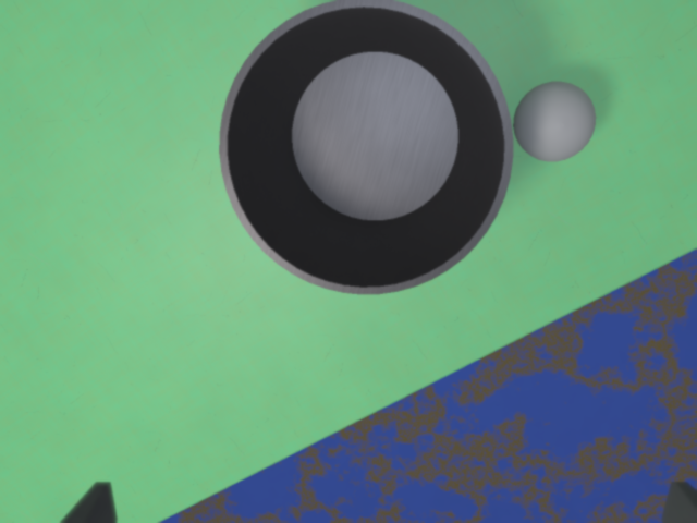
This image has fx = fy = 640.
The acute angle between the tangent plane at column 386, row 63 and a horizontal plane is 0 deg.
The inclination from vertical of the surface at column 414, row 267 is 5 deg.
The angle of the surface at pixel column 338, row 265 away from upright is 9 deg.
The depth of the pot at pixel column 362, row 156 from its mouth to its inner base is 8.6 cm.
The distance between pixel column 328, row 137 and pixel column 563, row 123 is 16.2 cm.
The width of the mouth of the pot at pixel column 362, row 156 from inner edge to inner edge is 16.4 cm.
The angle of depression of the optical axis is 71 deg.
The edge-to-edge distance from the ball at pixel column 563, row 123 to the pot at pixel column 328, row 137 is 1.6 cm.
